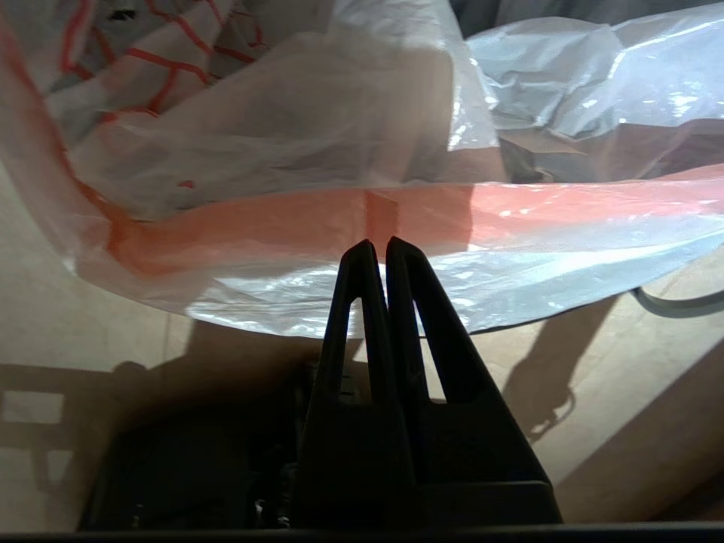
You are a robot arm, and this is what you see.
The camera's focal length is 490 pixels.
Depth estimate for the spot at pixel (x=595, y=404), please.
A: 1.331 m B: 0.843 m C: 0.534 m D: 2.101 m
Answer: B: 0.843 m
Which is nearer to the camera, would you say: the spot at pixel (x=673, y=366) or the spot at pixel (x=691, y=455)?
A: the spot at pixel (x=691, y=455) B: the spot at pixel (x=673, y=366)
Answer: B: the spot at pixel (x=673, y=366)
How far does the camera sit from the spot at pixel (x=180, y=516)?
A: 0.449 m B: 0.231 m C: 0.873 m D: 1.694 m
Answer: A: 0.449 m
